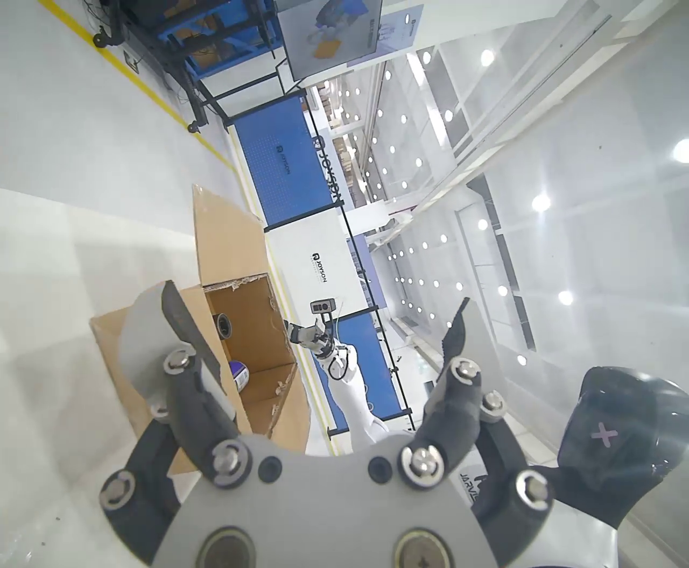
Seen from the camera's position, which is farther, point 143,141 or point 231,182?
point 231,182

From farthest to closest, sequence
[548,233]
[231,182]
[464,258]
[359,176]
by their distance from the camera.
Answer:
[359,176] → [464,258] → [548,233] → [231,182]

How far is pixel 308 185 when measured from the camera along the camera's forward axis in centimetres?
319.1

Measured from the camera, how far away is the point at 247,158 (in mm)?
3275

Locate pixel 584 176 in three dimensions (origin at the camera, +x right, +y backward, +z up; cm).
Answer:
(354.9, -333.3, 156.6)

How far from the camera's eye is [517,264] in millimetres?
4725

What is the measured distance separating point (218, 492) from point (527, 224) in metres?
5.625

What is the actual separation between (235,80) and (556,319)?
5.926 m

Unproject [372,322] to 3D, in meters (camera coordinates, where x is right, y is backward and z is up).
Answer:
(0.554, -3.314, -0.443)

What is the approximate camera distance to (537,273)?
4394mm

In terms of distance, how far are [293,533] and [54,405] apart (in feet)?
1.147

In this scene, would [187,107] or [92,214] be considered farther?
[187,107]

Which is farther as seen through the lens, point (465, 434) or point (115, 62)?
point (115, 62)

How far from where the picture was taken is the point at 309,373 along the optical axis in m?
3.463

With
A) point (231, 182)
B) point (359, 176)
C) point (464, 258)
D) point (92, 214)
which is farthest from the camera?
point (359, 176)

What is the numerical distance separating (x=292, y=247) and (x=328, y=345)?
9.005 ft

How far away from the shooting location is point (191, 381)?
0.072 m

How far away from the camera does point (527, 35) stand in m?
2.999

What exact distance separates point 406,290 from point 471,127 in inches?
162.81

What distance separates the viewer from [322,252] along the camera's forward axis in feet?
10.600

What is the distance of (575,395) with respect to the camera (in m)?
4.135

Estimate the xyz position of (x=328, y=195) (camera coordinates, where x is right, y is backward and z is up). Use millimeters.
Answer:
(-11, -3164, 1144)

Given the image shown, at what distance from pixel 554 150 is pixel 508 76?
1.271 meters
